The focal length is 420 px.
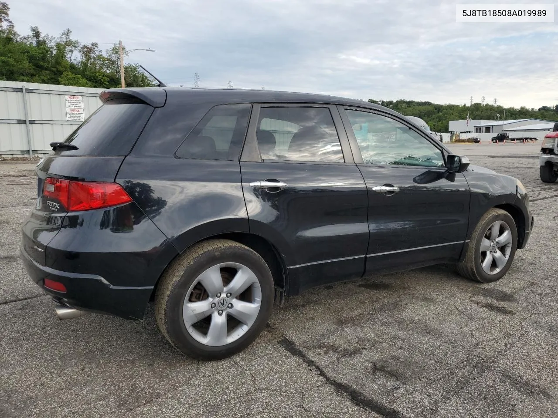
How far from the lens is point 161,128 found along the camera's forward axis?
246 cm

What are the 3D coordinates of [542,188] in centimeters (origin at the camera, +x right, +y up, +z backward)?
(630, 48, -993)

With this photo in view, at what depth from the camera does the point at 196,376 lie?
2.43 meters

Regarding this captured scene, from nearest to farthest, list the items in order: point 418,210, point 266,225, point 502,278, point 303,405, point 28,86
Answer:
1. point 303,405
2. point 266,225
3. point 418,210
4. point 502,278
5. point 28,86

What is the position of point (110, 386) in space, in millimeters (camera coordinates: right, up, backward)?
(-940, -991, -2316)

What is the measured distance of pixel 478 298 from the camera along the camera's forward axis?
358 cm

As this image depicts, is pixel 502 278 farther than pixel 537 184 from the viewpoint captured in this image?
No

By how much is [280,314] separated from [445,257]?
154 cm

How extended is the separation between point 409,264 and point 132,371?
220 centimetres

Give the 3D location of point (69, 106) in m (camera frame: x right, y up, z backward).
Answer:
(-8.62, 4.22, -17.12)

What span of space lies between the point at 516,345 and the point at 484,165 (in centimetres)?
1436

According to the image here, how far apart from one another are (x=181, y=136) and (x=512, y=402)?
236cm

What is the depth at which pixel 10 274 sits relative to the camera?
13.3 feet

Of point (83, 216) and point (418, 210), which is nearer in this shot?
point (83, 216)

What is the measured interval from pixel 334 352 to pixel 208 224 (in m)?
1.17

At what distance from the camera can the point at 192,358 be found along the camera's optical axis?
8.37 ft

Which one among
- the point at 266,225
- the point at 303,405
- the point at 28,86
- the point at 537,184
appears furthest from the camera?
the point at 28,86

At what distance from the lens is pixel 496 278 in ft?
13.0

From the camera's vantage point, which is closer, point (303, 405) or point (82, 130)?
point (303, 405)

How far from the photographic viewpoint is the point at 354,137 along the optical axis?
314 centimetres

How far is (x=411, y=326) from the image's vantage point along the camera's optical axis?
305 cm

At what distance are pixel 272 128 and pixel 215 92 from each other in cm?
44

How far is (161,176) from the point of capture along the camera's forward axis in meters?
2.35
